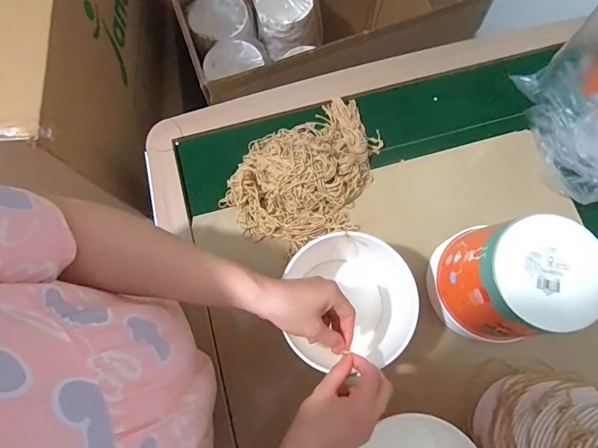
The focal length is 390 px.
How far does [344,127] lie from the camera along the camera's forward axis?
64.0 centimetres

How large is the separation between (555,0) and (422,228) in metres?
0.951

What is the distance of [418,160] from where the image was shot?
2.109 ft

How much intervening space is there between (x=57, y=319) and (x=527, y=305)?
436 mm

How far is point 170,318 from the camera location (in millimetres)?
394

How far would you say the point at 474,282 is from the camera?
462 mm

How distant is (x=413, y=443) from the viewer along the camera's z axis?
0.562 m

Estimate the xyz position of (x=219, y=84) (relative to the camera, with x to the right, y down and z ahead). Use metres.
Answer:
(-0.160, -0.281, 0.785)

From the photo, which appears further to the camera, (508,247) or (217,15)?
(217,15)

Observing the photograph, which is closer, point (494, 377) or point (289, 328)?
point (289, 328)

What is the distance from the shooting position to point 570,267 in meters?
0.433

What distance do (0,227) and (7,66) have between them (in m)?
0.622

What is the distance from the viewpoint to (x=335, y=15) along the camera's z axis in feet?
4.397

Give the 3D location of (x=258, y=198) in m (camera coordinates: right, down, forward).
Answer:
(-0.062, -0.039, 0.607)

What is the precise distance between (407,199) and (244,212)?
0.266m

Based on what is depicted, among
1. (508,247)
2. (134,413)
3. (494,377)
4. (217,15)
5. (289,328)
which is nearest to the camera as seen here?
(134,413)

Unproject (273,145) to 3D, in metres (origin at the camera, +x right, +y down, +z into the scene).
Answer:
(-0.040, -0.124, 0.611)

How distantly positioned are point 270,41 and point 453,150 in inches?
30.06

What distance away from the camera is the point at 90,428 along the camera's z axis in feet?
0.817

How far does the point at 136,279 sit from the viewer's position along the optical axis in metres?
0.363

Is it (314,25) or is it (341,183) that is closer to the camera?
(341,183)

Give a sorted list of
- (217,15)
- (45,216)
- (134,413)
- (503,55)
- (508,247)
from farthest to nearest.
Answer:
(217,15) > (503,55) > (508,247) > (45,216) > (134,413)

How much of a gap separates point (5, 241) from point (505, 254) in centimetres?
46.0
